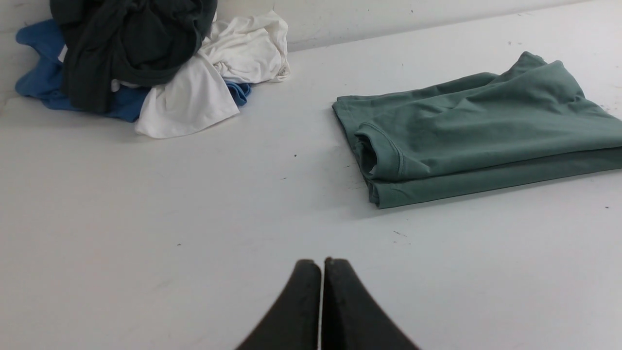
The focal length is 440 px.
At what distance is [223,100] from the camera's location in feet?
2.079

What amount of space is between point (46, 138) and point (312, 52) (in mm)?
455

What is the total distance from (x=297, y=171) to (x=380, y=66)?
12.10 inches

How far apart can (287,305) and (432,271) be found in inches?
13.48

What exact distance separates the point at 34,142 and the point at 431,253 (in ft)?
1.847

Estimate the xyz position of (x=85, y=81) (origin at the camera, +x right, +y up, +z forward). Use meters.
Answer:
(-0.325, 0.141, 0.630)

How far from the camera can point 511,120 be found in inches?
20.61

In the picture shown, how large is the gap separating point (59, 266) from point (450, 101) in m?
0.486

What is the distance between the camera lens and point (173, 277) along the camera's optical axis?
0.421 m

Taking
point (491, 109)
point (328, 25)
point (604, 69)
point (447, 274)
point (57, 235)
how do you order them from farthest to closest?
point (328, 25) → point (604, 69) → point (491, 109) → point (57, 235) → point (447, 274)

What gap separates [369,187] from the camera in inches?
19.18

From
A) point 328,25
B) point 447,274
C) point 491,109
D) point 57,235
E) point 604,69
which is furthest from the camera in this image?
point 328,25

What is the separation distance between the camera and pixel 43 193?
0.535 m

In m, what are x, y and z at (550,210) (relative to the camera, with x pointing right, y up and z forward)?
(0.246, -0.031, 0.458)

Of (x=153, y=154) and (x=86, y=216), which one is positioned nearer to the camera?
(x=86, y=216)

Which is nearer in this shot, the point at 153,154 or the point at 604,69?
the point at 153,154

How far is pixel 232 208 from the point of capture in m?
0.493

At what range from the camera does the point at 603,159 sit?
492 millimetres

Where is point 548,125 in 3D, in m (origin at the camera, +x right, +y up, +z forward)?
(0.277, 0.065, 0.521)

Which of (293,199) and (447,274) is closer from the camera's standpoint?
(447,274)

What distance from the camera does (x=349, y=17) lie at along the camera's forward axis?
32.20 inches

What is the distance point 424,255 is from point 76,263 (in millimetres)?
345

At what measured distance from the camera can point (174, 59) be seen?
2.024ft
